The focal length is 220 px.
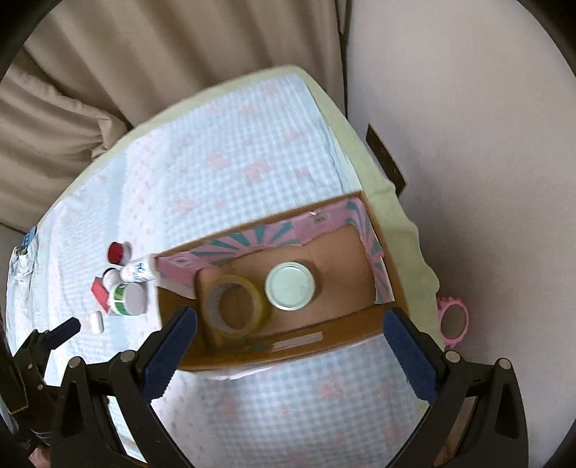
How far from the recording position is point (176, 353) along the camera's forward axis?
83 millimetres

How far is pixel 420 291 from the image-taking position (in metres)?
0.31

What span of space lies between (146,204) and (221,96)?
356 mm

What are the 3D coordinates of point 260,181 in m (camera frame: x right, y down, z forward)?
(-0.050, -0.118, 0.394)

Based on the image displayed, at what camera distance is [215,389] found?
30.9 cm

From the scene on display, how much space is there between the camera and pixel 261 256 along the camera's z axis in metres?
0.35

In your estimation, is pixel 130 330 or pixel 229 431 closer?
pixel 229 431

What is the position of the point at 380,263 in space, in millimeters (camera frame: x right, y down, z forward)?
(112, 21, 251)

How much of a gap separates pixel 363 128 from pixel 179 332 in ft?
2.60

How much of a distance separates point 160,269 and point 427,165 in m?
0.57

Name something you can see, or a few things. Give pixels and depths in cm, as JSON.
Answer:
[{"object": "pale green lid", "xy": [290, 286], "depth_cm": 29.7}, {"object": "blue-checked floral cover", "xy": [223, 158], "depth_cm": 42.6}, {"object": "yellowish tape roll", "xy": [236, 306], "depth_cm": 34.0}]

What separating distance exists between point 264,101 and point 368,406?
2.160ft

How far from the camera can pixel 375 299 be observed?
303mm

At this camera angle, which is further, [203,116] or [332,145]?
[203,116]

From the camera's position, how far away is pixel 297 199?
1.218ft

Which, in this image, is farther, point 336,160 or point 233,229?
point 336,160

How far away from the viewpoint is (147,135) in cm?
51.1

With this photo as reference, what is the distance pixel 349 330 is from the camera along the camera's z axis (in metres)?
0.24
